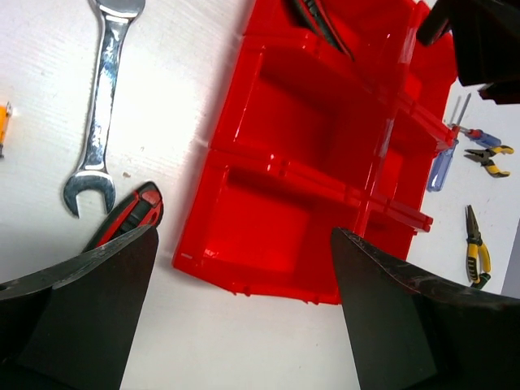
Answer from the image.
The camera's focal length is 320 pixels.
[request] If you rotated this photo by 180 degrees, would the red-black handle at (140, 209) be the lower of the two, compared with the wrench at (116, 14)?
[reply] no
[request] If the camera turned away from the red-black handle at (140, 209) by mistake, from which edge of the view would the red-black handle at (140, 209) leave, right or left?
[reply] left
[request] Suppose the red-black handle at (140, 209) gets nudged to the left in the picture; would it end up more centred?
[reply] no
